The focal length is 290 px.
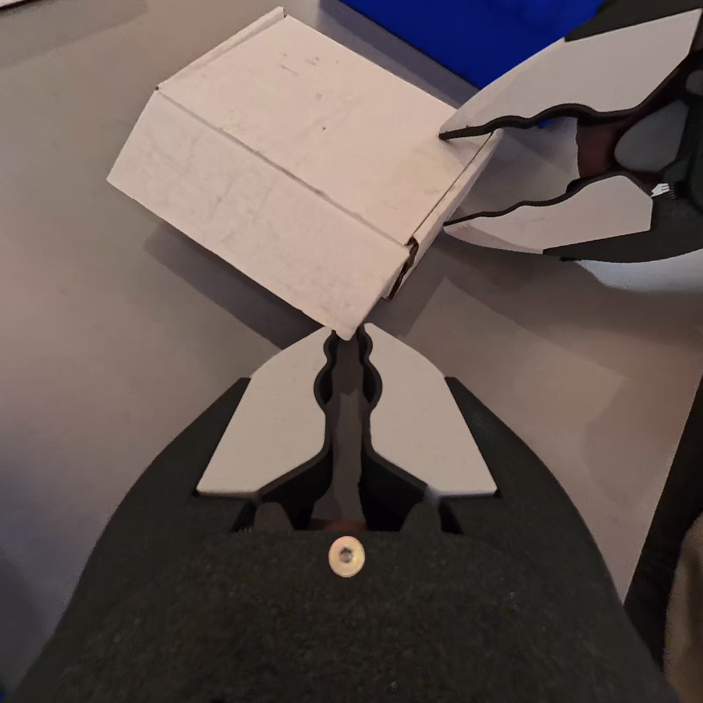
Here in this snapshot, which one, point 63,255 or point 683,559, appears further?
point 683,559

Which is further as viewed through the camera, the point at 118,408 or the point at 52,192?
the point at 52,192

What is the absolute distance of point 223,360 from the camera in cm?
16.1

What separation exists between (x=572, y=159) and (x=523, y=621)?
33.1cm

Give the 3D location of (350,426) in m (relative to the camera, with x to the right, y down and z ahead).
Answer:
(-0.001, 0.040, 0.157)

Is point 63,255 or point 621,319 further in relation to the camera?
point 621,319

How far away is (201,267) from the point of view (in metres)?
0.178

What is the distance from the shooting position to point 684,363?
19.3 centimetres

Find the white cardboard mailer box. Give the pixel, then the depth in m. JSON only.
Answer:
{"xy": [289, 159], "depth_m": 0.140}

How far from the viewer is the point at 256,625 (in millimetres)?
42

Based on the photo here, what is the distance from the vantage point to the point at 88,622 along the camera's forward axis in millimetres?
45

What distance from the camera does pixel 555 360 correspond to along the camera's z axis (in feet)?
0.602

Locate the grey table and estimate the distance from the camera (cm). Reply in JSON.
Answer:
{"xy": [76, 342], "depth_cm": 15.6}

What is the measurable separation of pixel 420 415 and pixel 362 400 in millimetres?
83

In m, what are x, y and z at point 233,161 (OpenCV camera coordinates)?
(-0.056, -0.090, 0.140)

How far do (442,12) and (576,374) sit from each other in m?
0.307

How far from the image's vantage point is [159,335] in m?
0.162

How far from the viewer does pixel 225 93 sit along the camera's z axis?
0.148 metres

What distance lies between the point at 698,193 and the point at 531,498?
0.499 feet
